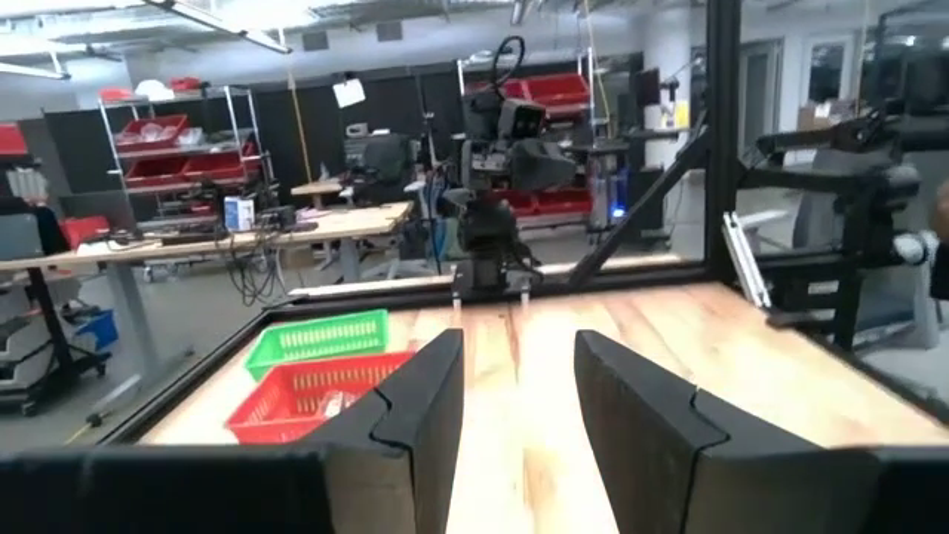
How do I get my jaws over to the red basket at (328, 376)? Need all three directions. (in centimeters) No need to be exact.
left by 16 cm, down by 21 cm and forward by 33 cm
